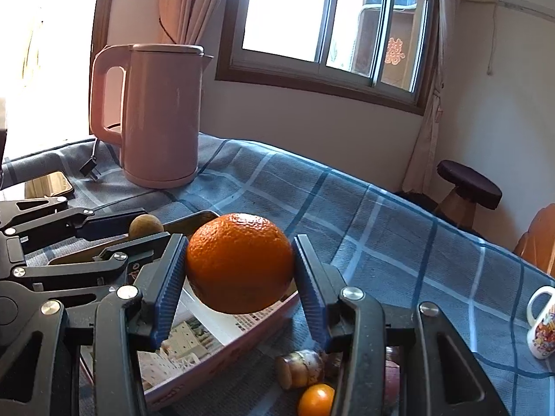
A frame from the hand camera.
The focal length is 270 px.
Were the two exactly the same model, which would appear tinier in this gripper's view, the pink kettle near (155, 136) or the orange near (238, 257)?
Answer:
the pink kettle
For a close-range photo scan at the same distance, which of the pink kettle near (155, 136) or the orange near (238, 257) would take fewer shots to cover completely?
Answer:
the orange
If you moved each item into the custom-cut foam slot meant for the other, which would refuse to go in, the pink kettle near (155, 136) or the orange near (238, 257)?
Answer:
the pink kettle
Would `dist(the pink kettle near (155, 136)) > dist(the orange near (238, 257))` evaluate to true, with dist measured from the camera?
Answer:
yes
Reading the photo as a north-up map, which of the pink kettle near (155, 136) or the orange near (238, 257) would you reach first when walking in from its southern edge?
Answer:
the orange
Reading the photo left to right like a line of English text, do you come to the pink kettle near (155, 136) before or after the photo's centre?
Answer:
before
